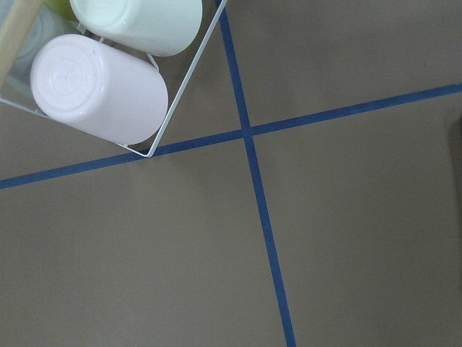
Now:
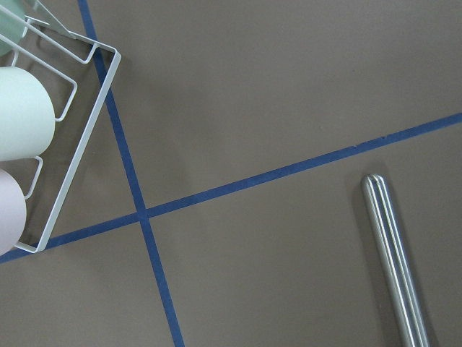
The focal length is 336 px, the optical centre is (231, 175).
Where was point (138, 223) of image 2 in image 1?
[242, 140]
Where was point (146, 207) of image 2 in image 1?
[251, 125]
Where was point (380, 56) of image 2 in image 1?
out of view
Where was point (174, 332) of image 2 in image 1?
[268, 243]
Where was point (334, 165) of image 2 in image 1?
[436, 100]
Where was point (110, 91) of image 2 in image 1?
[225, 10]
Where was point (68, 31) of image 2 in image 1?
out of view
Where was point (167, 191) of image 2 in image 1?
[272, 112]
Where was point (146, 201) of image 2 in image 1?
[251, 119]
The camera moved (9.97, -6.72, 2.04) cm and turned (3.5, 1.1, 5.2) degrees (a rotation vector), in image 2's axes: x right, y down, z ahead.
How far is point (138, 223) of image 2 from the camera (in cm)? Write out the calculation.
Match in image 1: (242, 140)
Lens distortion: small
Corrected for the turn = (242, 140) rotated by (-3.5, -1.1, -5.2) degrees = (233, 160)
Parallax in x = 233 - 138 = 95 px
Pixels from centre = 233 - 231 = 2 px
Depth = (focal length * move right - pixels from centre * move ahead) / parallax = (336 * 9.97 - 2 * 2.04) / 95 = (3349.92 - 4.08) / 95 = 3345.84 / 95 = 35.2 cm
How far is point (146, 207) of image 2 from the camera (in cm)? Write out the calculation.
Match in image 1: (251, 125)
Lens distortion: small
Corrected for the turn = (251, 125) rotated by (-3.5, -1.1, -5.2) degrees = (241, 145)
Parallax in x = 241 - 146 = 95 px
Pixels from centre = 241 - 231 = 10 px
Depth = (focal length * move right - pixels from centre * move ahead) / parallax = (336 * 9.97 - 10 * 2.04) / 95 = (3349.92 - 20.4) / 95 = 3329.52 / 95 = 35.0 cm
